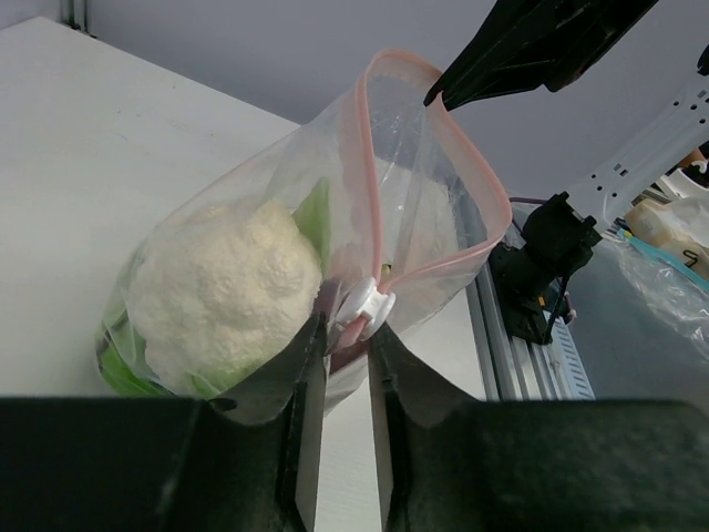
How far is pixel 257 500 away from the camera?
0.184 feet

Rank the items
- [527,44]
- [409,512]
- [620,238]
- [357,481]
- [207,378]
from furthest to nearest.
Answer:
[620,238] → [357,481] → [527,44] → [207,378] → [409,512]

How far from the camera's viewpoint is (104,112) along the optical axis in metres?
0.545

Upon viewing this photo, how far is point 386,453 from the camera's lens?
88 mm

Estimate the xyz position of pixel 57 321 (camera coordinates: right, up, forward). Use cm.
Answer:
(-23.8, -4.1, 34.0)

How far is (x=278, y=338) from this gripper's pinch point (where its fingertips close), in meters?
0.071

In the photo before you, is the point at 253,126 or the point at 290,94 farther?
the point at 290,94

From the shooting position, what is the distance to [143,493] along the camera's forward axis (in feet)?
0.095

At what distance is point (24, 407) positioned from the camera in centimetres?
3.3

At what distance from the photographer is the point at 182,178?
0.517 metres

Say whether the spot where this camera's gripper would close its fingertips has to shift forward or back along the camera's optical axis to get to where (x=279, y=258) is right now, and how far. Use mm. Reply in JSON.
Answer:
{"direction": "forward", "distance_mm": 67}

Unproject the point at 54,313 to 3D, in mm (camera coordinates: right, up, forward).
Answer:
(-243, -35, 344)

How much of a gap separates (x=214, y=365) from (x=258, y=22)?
68.3cm

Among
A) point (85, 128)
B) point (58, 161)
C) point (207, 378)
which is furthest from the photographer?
point (85, 128)

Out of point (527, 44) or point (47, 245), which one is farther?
point (47, 245)

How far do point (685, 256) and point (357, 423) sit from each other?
3.056 feet

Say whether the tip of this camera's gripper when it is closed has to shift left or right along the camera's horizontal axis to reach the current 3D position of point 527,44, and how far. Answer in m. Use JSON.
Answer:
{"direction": "right", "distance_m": 0.093}

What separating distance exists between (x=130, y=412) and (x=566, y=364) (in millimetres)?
621

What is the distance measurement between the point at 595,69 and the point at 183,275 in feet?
2.585

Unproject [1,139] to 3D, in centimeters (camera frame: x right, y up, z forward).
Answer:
(-37.0, 13.7, 44.6)

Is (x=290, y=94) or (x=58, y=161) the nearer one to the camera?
(x=58, y=161)

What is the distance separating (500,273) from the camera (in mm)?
635

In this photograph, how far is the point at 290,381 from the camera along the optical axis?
87 millimetres

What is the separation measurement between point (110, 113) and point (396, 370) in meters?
0.599

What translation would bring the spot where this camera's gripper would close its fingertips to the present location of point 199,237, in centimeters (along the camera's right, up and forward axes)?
(-7.6, 3.5, 6.6)

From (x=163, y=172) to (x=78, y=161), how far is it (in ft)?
0.285

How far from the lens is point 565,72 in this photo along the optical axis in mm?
257
